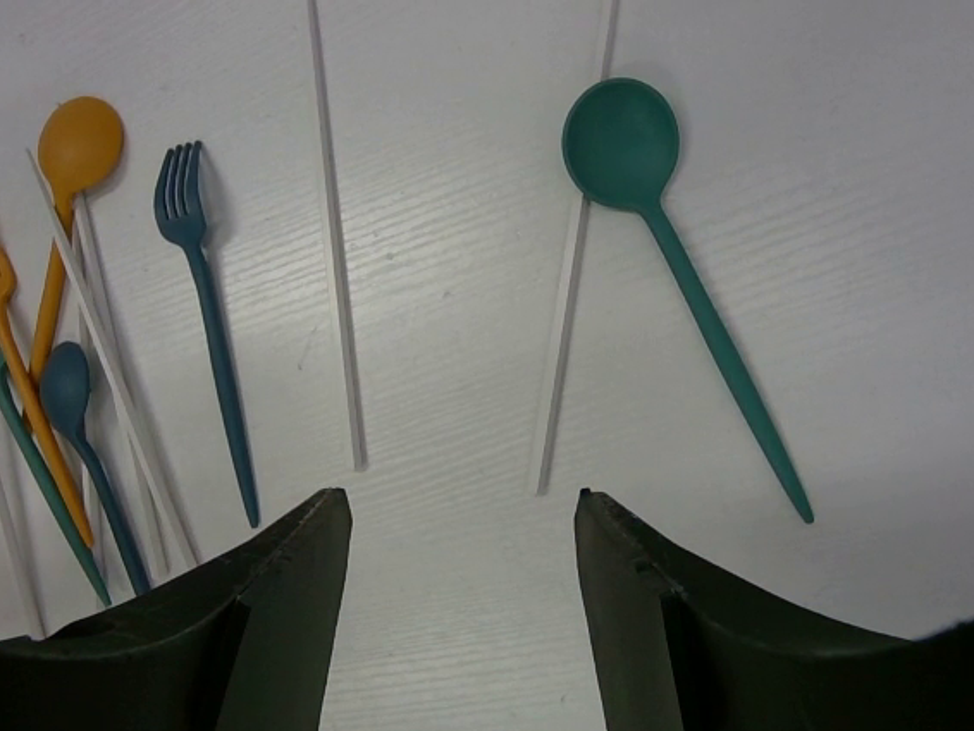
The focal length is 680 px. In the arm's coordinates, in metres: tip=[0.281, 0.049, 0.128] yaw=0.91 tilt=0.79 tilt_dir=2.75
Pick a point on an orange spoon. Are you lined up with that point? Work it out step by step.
Orange spoon: at (80, 147)
Going straight down, the gripper lands at: (546, 430)
Offset right in the image ≈ -0.213 m
Offset up in the image ≈ 0.128 m
Image right, in the arm's axes = (cos(yaw), sin(yaw)) = (cos(0.91), sin(0.91)) = (0.614, 0.790)
Image up, in the arm's axes = (-sin(yaw), cos(yaw)) = (-0.790, 0.614)
Move = offset right × image right + offset up × image up = -0.213 × (0.614, 0.790) + 0.128 × (-0.790, 0.614) = (-0.232, -0.090) m
New position = tip + move = (0.281, 0.049) + (-0.232, -0.090) = (0.049, -0.041) m
Distance to move = √((-0.232)² + (-0.090)²) = 0.249 m
Lined up (within 0.02 m)? 0.249 ≥ 0.02, so no
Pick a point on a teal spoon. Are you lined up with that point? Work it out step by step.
Teal spoon: at (620, 128)
Going straight down, the gripper lands at: (546, 430)
Offset right in the image ≈ 0.028 m
Offset up in the image ≈ 0.112 m
Image right, in the arm's axes = (cos(yaw), sin(yaw)) = (cos(0.91), sin(0.91)) = (0.614, 0.790)
Image up, in the arm's axes = (-sin(yaw), cos(yaw)) = (-0.790, 0.614)
Move = offset right × image right + offset up × image up = 0.028 × (0.614, 0.790) + 0.112 × (-0.790, 0.614) = (-0.071, 0.091) m
New position = tip + move = (0.281, 0.049) + (-0.071, 0.091) = (0.210, 0.140) m
Distance to move = √((-0.071)² + 0.091²) = 0.115 m
Lined up (within 0.02 m)? 0.115 ≥ 0.02, so no
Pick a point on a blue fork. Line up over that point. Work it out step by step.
Blue fork: at (179, 214)
Going straight down, the gripper lands at: (546, 430)
Offset right in the image ≈ -0.157 m
Offset up in the image ≈ 0.093 m
Image right, in the arm's axes = (cos(yaw), sin(yaw)) = (cos(0.91), sin(0.91)) = (0.614, 0.790)
Image up, in the arm's axes = (-sin(yaw), cos(yaw)) = (-0.790, 0.614)
Move = offset right × image right + offset up × image up = -0.157 × (0.614, 0.790) + 0.093 × (-0.790, 0.614) = (-0.170, -0.067) m
New position = tip + move = (0.281, 0.049) + (-0.170, -0.067) = (0.111, -0.018) m
Distance to move = √((-0.170)² + (-0.067)²) = 0.183 m
Lined up before the move (within 0.02 m)? 0.183 ≥ 0.02, so no
